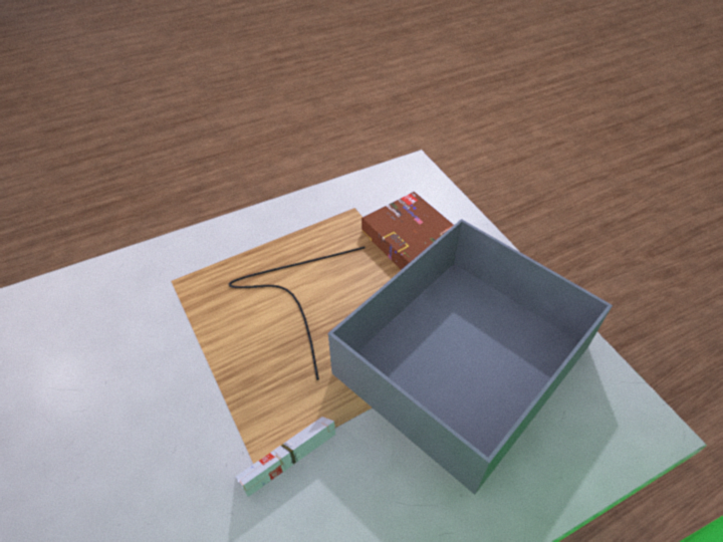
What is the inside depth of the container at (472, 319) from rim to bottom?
10.0 centimeters

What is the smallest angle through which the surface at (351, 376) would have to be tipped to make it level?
90°

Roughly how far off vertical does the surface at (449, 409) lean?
90°

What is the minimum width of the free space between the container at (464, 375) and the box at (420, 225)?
1.9 centimeters

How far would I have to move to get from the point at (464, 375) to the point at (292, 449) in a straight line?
26.5 centimeters

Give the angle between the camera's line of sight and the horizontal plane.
49°

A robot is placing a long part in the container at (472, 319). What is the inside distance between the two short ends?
28.6 centimeters

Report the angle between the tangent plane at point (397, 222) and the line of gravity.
90°

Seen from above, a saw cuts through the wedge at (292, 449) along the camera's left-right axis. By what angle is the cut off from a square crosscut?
53°

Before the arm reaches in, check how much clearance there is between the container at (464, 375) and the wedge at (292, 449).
5.7 centimeters

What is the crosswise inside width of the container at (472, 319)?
24.3 centimeters

